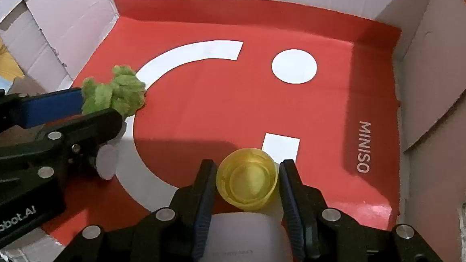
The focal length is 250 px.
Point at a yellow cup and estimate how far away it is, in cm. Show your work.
Location: (246, 177)
Endpoints: (231, 204), (263, 151)
Apparent span = √((263 - 231)² + (204 - 151)²) = 62 px
Physical span ≈ 2.9 cm
Distance = focal length · physical span / apparent span = 250 · 2.9 / 62 = 11.7 cm
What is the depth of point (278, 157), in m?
0.133
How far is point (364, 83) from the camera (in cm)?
15.3
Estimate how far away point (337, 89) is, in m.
0.152
